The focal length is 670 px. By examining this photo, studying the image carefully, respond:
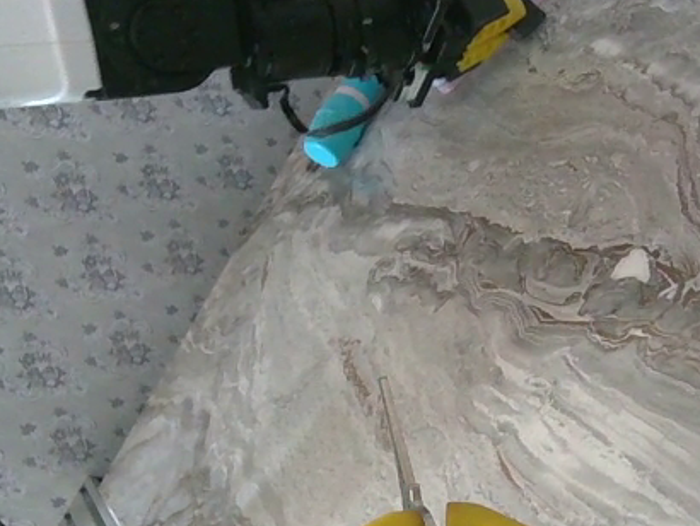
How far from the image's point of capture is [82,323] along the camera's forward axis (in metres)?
0.73

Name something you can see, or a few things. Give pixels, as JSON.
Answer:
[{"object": "thin silvery metal key", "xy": [400, 463]}]

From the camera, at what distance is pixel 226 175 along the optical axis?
2.623 ft

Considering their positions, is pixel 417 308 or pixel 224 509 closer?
pixel 417 308

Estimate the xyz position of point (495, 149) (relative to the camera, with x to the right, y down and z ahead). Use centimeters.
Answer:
(10.0, -7.7, 45.1)

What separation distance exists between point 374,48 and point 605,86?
0.14 metres

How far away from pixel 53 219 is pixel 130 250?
80mm

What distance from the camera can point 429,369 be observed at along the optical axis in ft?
1.26

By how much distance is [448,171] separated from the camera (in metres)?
0.48

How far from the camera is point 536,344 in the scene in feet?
1.07

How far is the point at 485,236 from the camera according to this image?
0.41m

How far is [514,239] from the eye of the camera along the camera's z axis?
384 mm

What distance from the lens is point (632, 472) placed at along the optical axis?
249 millimetres

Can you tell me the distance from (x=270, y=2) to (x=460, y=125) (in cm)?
17.9

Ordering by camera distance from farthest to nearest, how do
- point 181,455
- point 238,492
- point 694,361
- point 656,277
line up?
point 181,455 → point 238,492 → point 656,277 → point 694,361

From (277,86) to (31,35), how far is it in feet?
0.44

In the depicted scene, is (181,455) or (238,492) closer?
(238,492)

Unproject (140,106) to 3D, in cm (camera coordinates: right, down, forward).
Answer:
(-22.3, -16.8, 75.3)
